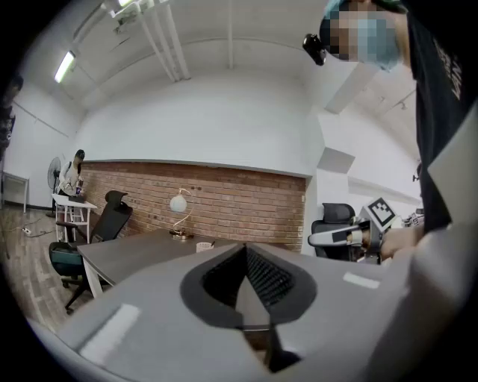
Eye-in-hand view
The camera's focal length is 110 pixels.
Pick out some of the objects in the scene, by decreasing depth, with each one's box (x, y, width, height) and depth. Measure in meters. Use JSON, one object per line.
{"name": "gold table lamp", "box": [170, 188, 24, 52], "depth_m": 0.798}
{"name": "black office chair", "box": [311, 203, 45, 58], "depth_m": 0.702}
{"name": "white cup", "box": [196, 242, 18, 11], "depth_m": 0.534}

